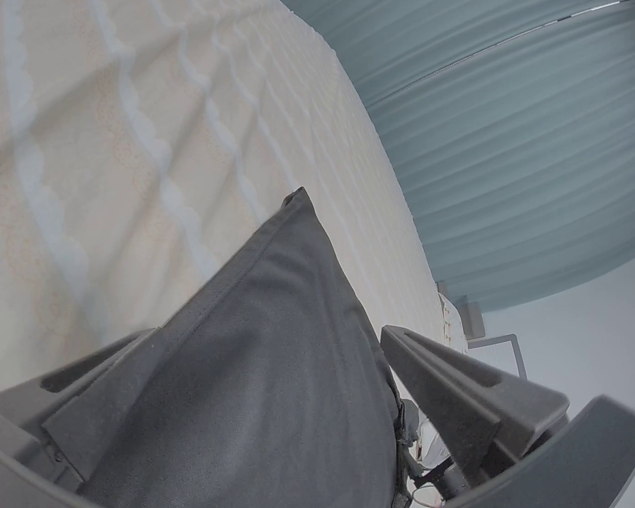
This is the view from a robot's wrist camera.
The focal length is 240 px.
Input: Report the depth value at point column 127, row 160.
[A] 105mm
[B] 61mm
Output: A
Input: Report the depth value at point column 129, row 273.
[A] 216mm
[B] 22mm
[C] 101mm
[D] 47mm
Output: C
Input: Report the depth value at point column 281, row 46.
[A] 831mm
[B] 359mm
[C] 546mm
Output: B
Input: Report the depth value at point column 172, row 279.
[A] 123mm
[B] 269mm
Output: A
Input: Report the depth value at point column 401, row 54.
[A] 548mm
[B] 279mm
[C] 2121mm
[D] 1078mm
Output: D
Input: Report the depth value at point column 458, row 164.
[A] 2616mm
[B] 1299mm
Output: B
